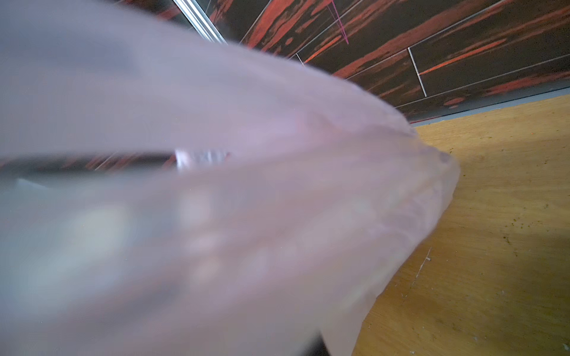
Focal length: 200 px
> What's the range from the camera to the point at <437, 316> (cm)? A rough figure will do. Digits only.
23
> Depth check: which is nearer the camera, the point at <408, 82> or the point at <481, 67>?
point at <481, 67>
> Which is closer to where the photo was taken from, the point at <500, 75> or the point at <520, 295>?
point at <520, 295>
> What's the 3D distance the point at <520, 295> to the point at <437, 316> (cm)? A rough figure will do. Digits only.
8
